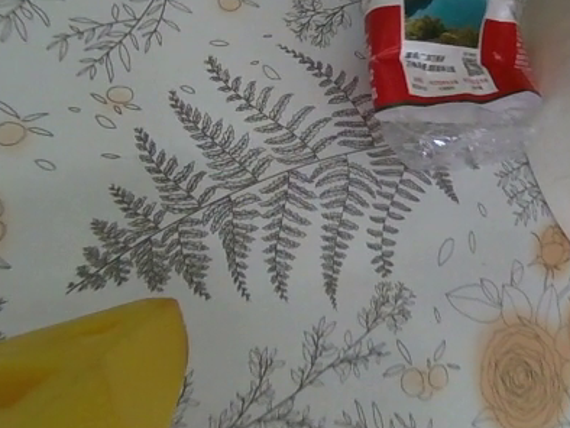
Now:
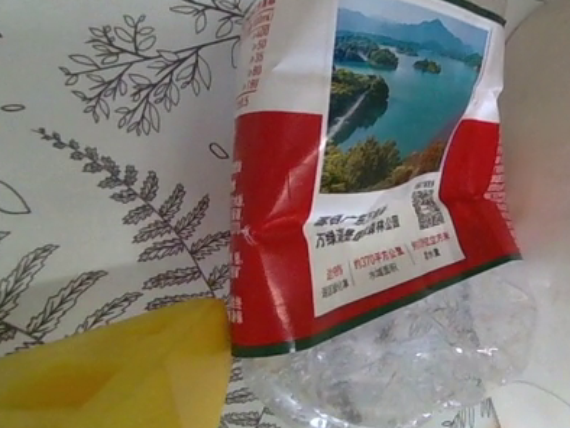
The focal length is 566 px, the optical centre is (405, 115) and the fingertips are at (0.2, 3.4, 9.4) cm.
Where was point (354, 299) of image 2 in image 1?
[431, 96]
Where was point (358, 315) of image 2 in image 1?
[433, 103]
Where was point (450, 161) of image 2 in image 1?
[485, 44]
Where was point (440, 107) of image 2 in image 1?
[465, 4]
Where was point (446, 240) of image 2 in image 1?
[486, 82]
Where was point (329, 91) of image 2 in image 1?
out of view
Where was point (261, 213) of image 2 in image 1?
[378, 48]
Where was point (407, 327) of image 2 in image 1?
[464, 118]
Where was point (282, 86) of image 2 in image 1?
out of view
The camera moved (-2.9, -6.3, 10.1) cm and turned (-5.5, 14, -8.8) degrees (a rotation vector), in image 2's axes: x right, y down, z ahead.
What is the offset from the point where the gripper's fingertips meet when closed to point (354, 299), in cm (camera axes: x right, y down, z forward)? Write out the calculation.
Same point in image 1: (431, 96)
Lens distortion: small
Corrected for the turn = (431, 96) rotated by (5.5, -14, 8.8) degrees = (298, 34)
Shift in y = 34 − 299 = -265 px
Pixels from centre = 34 − 115 = -81 px
Depth = (focal length × move down − pixels from centre × move ahead) / shift = (566 × (-6.3) − (-81) × 10.1) / (-265) = (-3565.8 − (-818.1)) / (-265) = -2747.7 / (-265) = 10.4 cm
Right of the camera = (x − centre x) × depth / focal length = (354 − 405) × 10.4 / 566 = -0.9 cm
Down from the camera = (y − centre y) × depth / focal length = (299 − 115) × 10.4 / 566 = 3.4 cm
Offset = (right, down, depth) − fingertips = (-0.9, 3.4, 10.4) − (0.2, 3.4, 9.4) = (-1.1, 0.0, 1.0) cm
Between the fingers? maybe
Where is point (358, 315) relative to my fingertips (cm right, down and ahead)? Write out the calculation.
Same point in image 1: (433, 103)
Lens distortion: small
Corrected for the turn = (433, 103) rotated by (5.5, -14, 8.8) degrees = (299, 41)
Shift in y = 41 − 315 = -274 px
Pixels from centre = 41 − 115 = -74 px
Depth = (focal length × move down − pixels from centre × move ahead) / shift = (566 × (-6.3) − (-74) × 10.1) / (-274) = (-3565.8 − (-747.4)) / (-274) = -2818.4 / (-274) = 10.3 cm
Right of the camera = (x − centre x) × depth / focal length = (358 − 405) × 10.3 / 566 = -0.9 cm
Down from the camera = (y − centre y) × depth / focal length = (315 − 115) × 10.3 / 566 = 3.6 cm
Offset = (right, down, depth) − fingertips = (-0.9, 3.6, 10.3) − (0.2, 3.4, 9.4) = (-1.1, 0.2, 0.9) cm
Between the fingers? maybe
